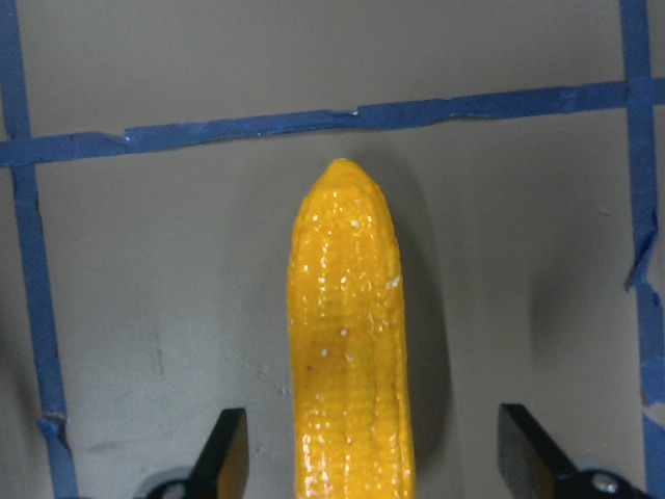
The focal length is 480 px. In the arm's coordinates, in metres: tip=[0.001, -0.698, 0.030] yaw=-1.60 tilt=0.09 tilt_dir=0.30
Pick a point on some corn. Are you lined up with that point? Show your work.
Corn: pixel (345, 295)
Going straight down, the gripper lands at: (371, 426)
Error right in the picture ≈ -0.008 m
Error up in the picture ≈ 0.045 m
Picture right, in the arm's axes = (cos(yaw), sin(yaw)) = (cos(-1.60), sin(-1.60)) = (-0.029, -1.000)
Picture up, in the arm's axes = (-sin(yaw), cos(yaw)) = (1.000, -0.029)
Move = error right × picture right + error up × picture up = -0.008 × (-0.029, -1.000) + 0.045 × (1.000, -0.029) = (0.045, 0.007) m
Goal = tip + move = (0.001, -0.698) + (0.045, 0.007) = (0.046, -0.691) m
Length of the move = √(0.045² + 0.007²) = 0.046 m
Lined up (within 0.02 m)? 0.046 ≥ 0.02, so no
